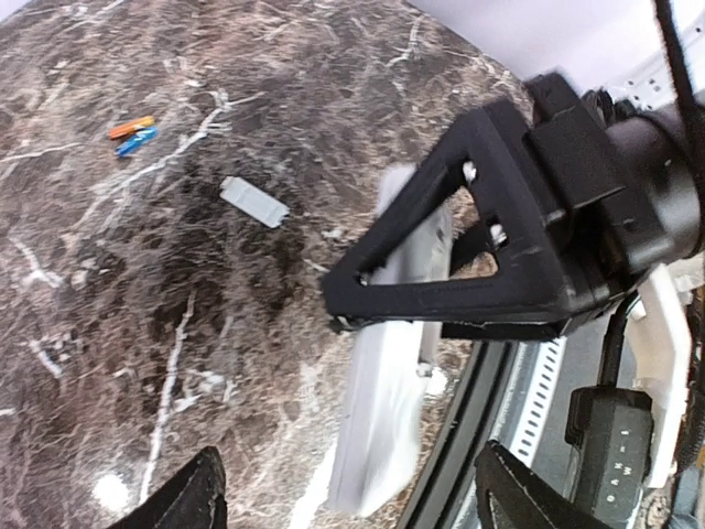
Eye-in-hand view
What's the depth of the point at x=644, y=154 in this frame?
Close to 8.6 cm.
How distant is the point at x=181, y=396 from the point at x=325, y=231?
It's about 18.4 cm.
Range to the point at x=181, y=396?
The point at x=181, y=396 sits about 25.4 cm away.
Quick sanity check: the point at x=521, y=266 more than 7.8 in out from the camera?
nope
